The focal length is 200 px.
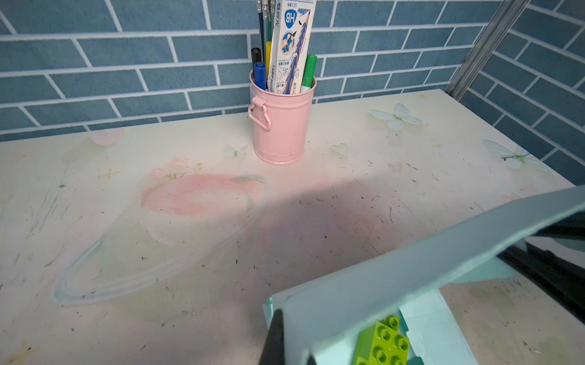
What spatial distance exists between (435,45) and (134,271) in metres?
0.734

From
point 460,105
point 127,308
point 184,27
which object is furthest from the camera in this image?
point 460,105

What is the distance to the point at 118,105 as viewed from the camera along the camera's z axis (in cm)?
38.3

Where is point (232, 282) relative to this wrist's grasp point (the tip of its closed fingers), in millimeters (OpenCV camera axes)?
(-61, 42, 151)

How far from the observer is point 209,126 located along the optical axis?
41.4 centimetres

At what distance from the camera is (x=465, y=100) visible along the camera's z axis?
1.954 ft

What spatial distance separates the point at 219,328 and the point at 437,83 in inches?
29.97

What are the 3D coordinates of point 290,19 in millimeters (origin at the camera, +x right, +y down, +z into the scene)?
(7, -201, 245)

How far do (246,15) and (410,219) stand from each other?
40.7 centimetres

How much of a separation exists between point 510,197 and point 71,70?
75.5cm

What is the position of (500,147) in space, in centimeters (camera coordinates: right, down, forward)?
(46.5, -10.6, 44.3)

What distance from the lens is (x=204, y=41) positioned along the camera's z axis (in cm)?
35.0

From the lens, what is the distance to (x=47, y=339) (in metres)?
0.204

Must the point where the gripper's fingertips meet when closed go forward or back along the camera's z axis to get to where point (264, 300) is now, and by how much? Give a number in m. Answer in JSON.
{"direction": "forward", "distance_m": 0.142}

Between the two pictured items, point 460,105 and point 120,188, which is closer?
point 120,188

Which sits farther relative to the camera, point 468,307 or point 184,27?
point 184,27

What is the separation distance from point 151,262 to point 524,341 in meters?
0.440

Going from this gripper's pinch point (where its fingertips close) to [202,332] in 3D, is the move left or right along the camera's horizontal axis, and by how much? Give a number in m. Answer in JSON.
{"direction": "left", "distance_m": 0.085}

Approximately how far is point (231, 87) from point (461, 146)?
0.495 metres

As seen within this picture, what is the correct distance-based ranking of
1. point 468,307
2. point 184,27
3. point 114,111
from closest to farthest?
point 468,307, point 184,27, point 114,111

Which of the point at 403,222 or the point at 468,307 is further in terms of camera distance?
the point at 403,222

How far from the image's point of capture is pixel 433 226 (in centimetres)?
31.0

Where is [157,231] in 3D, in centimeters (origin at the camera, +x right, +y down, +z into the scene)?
(-17.2, 4.1, 27.8)

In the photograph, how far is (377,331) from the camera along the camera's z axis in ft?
0.605

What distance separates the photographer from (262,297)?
23.8cm

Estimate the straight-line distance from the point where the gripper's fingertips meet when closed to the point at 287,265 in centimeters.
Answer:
16.9

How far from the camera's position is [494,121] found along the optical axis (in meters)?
0.546
